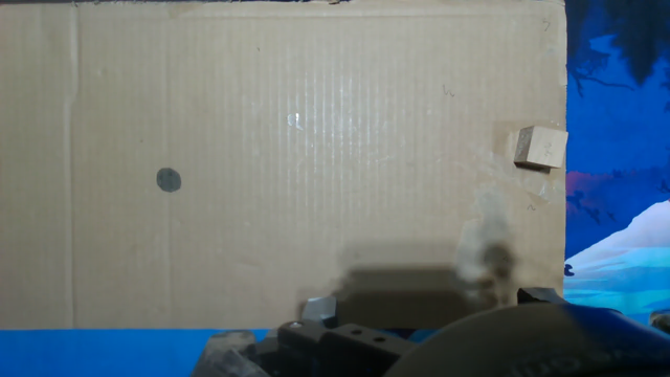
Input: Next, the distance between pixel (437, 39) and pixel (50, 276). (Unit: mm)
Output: 401 mm
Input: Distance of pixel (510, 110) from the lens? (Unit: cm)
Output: 41.8 cm
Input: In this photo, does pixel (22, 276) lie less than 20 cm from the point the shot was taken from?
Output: nope
